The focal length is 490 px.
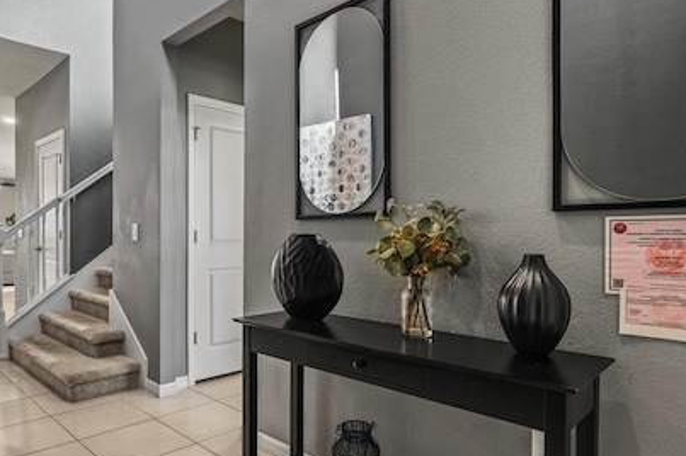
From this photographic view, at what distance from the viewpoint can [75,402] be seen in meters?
2.94

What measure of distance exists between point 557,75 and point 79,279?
4334 millimetres

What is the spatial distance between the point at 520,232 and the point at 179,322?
239 cm

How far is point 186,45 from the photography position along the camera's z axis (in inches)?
129

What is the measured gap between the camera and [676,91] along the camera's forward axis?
143 cm

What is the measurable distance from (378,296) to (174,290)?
1.75 meters

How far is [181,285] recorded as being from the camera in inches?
128

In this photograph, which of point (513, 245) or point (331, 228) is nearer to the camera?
point (513, 245)

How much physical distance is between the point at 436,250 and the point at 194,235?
2.16 m

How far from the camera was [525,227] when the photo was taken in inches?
65.6

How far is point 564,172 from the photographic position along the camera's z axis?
62.8 inches

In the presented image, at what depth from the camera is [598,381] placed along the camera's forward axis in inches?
58.3

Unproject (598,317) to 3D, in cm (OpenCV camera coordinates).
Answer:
(72, 26, 155)

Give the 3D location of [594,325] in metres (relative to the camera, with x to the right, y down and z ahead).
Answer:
(0.71, 0.28, 1.56)

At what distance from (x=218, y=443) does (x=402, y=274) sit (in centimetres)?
154

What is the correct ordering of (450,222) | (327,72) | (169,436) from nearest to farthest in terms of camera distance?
1. (450,222)
2. (327,72)
3. (169,436)

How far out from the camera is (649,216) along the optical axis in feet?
4.83

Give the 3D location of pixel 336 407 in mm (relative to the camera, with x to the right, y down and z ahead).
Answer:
(-43, 795, 2195)

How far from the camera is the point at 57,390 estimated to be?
3.07 metres

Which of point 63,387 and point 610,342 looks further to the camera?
point 63,387

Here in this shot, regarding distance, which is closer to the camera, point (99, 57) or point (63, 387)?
point (63, 387)

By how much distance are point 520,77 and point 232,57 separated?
8.22ft

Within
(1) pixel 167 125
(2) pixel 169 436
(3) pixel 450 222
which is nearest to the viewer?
(3) pixel 450 222
